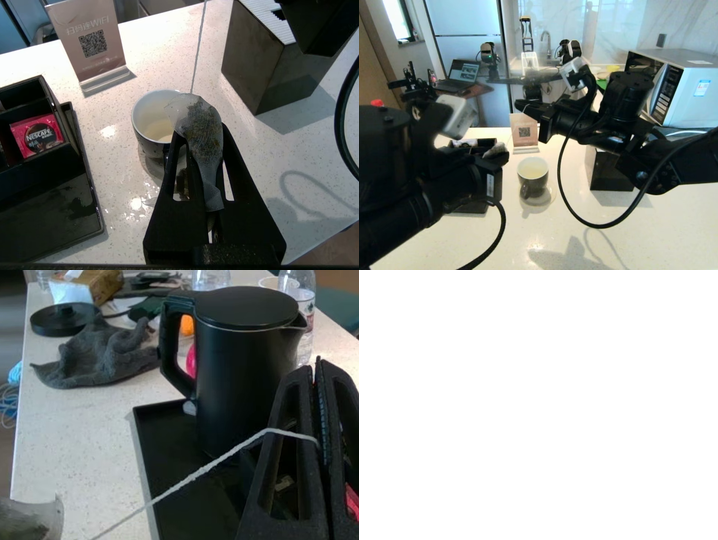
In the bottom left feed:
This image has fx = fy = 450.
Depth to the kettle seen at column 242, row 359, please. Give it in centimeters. 48.4 cm
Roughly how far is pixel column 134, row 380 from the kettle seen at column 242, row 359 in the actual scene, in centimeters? 30.6 cm
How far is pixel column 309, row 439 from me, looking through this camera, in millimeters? 95 mm
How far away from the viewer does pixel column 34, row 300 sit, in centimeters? 111.3 cm
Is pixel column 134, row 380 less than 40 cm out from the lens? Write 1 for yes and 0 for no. 0
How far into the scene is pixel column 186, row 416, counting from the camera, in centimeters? 65.1 cm
